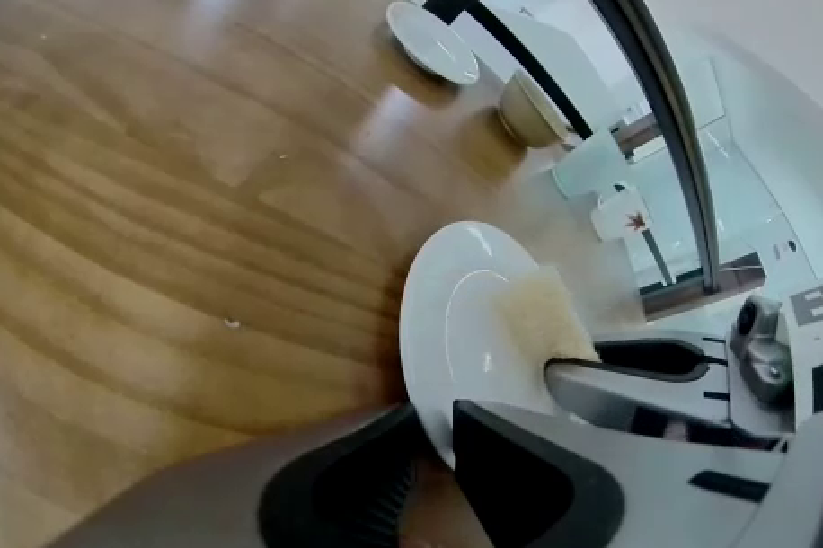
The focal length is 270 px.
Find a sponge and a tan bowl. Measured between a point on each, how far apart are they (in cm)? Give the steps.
Sponge: pixel (538, 309), depth ≈ 15.6 cm
Tan bowl: pixel (529, 115), depth ≈ 26.5 cm
Offset in the image plane ≈ 20.4 cm
Depth offset = 26.5 - 15.6 = 10.9 cm
Total distance = √(offset in the image plane² + depth offset²) = √(20.4² + 10.9²) = 23.1 cm
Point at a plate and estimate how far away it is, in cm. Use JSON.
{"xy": [426, 38], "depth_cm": 24.6}
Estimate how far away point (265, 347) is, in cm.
8.4
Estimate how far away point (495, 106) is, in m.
0.307
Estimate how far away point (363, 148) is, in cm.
14.2
